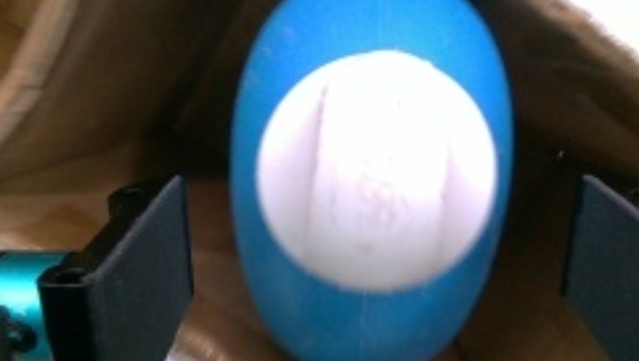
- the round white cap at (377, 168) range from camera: 4.0 in
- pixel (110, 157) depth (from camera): 7.2 in
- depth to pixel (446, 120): 3.9 in
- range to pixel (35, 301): 2.9 in
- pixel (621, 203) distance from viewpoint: 3.4 in
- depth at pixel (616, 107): 5.0 in
